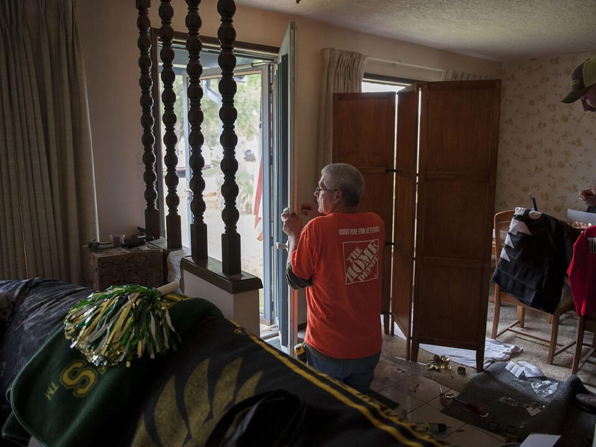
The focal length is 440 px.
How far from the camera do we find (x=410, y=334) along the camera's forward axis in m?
3.14

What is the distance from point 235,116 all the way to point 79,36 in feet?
4.66

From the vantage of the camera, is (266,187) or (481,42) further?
(481,42)

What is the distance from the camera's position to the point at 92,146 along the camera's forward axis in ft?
8.73

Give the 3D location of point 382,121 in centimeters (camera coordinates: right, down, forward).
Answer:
(65, -78, 337)

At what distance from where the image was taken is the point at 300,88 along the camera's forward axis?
12.1 feet

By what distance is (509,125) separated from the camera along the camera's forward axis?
5.86m

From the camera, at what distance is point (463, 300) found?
9.76ft

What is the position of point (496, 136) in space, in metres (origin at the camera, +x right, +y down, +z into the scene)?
(1.23, -0.54, 2.73)

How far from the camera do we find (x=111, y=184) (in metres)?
2.75

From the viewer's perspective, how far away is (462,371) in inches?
119

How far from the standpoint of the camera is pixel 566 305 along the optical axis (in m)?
3.06

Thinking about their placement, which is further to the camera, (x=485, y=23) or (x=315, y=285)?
(x=485, y=23)

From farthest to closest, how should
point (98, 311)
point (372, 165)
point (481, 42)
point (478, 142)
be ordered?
1. point (481, 42)
2. point (372, 165)
3. point (478, 142)
4. point (98, 311)

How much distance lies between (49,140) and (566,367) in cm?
363

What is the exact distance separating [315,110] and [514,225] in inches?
72.0

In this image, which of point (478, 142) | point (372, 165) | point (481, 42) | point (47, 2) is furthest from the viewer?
point (481, 42)

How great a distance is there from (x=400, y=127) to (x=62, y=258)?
2.41 meters

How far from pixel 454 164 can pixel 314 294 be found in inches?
58.7

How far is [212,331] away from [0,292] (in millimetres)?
1006

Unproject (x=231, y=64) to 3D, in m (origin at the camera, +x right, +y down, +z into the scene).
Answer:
(-0.25, -0.60, 1.65)

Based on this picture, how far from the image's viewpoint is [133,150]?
2813 millimetres

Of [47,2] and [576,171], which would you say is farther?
[576,171]
